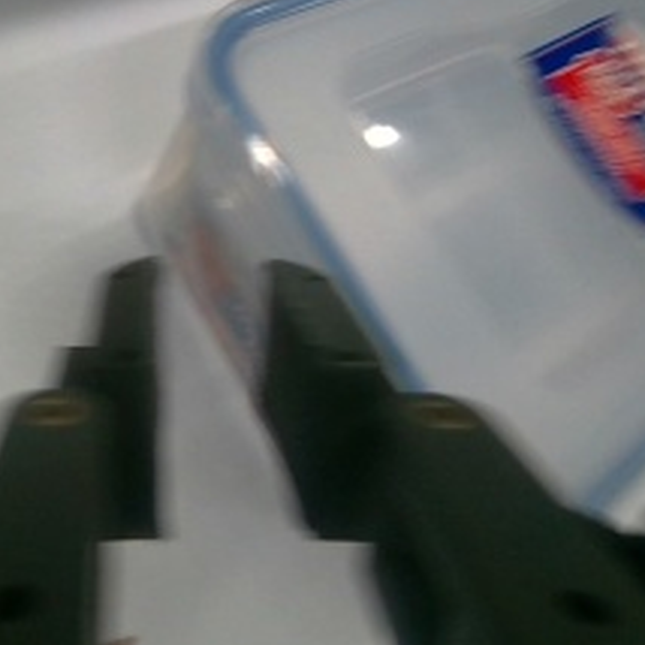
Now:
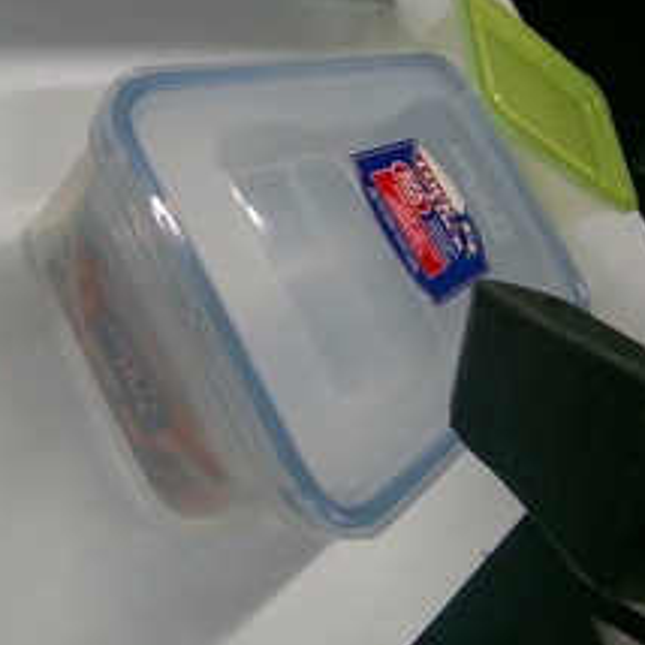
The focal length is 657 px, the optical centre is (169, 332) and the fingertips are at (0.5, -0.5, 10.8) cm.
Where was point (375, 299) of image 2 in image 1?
[555, 233]
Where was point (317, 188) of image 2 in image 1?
[470, 103]
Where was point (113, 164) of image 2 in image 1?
[215, 123]
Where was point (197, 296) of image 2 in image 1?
[317, 252]
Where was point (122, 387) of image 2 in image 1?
[255, 368]
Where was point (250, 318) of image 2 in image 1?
[381, 269]
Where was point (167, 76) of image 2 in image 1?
[274, 3]
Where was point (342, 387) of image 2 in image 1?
[507, 341]
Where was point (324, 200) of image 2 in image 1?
[477, 117]
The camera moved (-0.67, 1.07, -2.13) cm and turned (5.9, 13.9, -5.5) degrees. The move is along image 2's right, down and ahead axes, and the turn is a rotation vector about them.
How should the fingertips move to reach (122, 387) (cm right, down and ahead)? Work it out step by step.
In image 1: (255, 368)
Lens distortion: small
With the camera's turn undone = (255, 368) rotated by (-5.9, -13.9, 5.5) degrees = (88, 437)
Shift in y = 437 - 387 = 50 px
Pixels from centre = 437 - 332 = 105 px
Depth = (focal length * move down - pixels from centre * move ahead) / shift = (657 * 1.07 - 105 * (-2.13)) / 50 = (702.99 - (-223.65)) / 50 = 926.64 / 50 = 18.5 cm
Right of the camera = (x - centre x) * depth / focal length = (122 - 169) * 18.5 / 657 = -1.3 cm
Down from the camera = (y - centre y) * depth / focal length = (387 - 332) * 18.5 / 657 = 1.5 cm
Offset = (right, down, depth) - fingertips = (-1.3, 1.5, 18.5) - (0.5, -0.5, 10.8) = (-1.8, 2.0, 7.7) cm
If I closed now, would that point be between the fingertips? no
